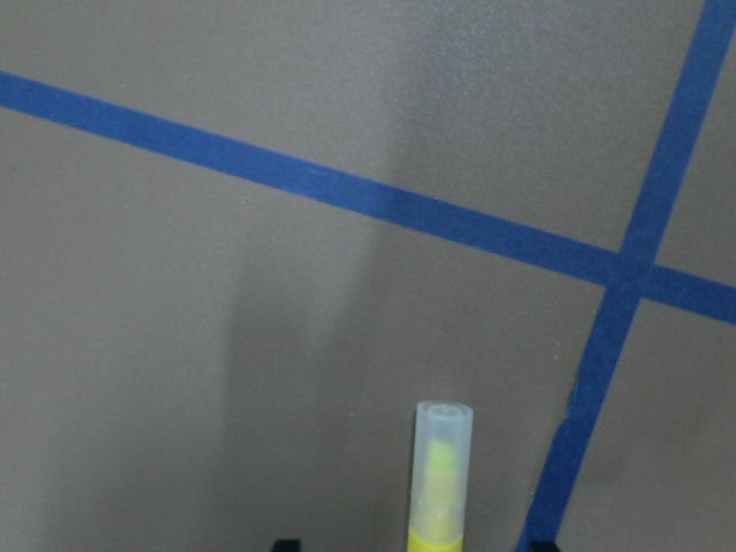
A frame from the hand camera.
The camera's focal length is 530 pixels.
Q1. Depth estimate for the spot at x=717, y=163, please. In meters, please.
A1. 0.147 m

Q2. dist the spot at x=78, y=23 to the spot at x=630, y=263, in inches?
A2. 6.9 in

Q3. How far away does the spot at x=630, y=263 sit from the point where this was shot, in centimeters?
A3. 15.1 cm

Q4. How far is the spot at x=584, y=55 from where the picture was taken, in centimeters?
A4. 14.7 cm

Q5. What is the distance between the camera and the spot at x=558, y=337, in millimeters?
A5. 154 mm

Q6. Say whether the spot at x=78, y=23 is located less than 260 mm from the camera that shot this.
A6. yes

